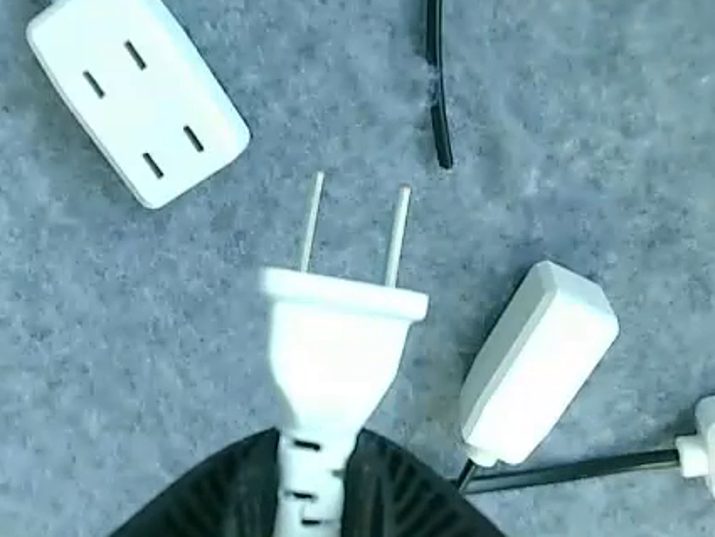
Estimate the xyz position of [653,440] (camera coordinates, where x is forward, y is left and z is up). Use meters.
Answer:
(0.227, -0.090, -0.052)

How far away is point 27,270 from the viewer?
21.0 centimetres

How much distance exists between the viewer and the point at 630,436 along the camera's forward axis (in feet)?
0.744

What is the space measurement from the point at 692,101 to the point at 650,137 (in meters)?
0.013

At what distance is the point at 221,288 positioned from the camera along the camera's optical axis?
212 mm

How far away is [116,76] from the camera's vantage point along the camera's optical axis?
7.02 inches

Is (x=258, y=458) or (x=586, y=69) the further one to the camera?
(x=586, y=69)

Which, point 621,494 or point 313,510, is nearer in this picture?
point 313,510

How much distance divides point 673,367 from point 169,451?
0.498ft

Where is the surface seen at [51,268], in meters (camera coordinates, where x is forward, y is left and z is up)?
(0.210, 0.084, 0.000)

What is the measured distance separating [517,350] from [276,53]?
96mm

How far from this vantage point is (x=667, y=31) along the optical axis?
194 mm

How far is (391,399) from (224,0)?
117mm

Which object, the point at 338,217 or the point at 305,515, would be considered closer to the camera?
the point at 305,515

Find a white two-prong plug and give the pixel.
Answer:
[335,330]

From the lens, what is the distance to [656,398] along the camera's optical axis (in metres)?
0.223

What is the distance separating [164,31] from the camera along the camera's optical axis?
177 millimetres

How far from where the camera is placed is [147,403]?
8.72 inches
